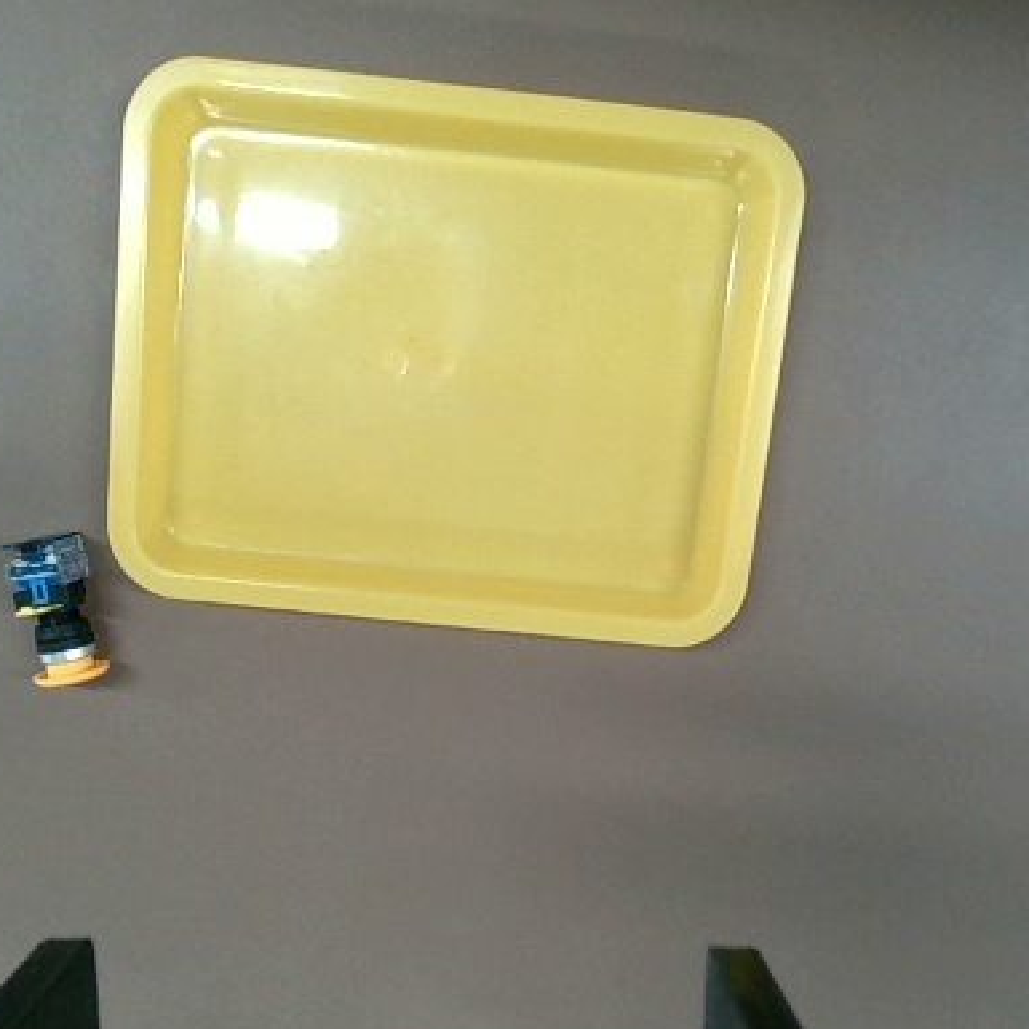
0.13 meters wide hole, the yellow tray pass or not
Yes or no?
No.

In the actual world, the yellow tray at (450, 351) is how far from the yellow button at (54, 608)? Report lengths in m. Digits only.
0.246

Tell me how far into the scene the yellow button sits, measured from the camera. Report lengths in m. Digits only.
0.538

